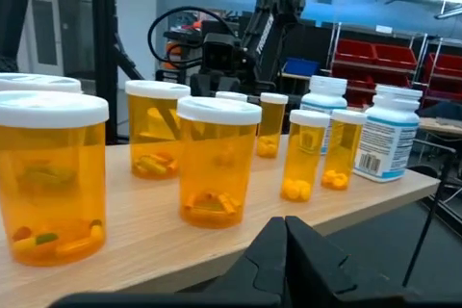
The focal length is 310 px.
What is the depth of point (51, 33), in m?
4.141
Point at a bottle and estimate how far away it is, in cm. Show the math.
Position in the image: (391, 125)
Endpoints: (378, 181), (398, 87)
Apparent size = sqrt((398 - 378)^2 + (181 - 87)^2) = 96 px
Real size: about 8.3 cm
Depth = focal length * real size / apparent size = 310 * 8.3 / 96 = 26.8 cm
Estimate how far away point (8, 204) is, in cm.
12.1
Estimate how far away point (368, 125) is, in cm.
27.8
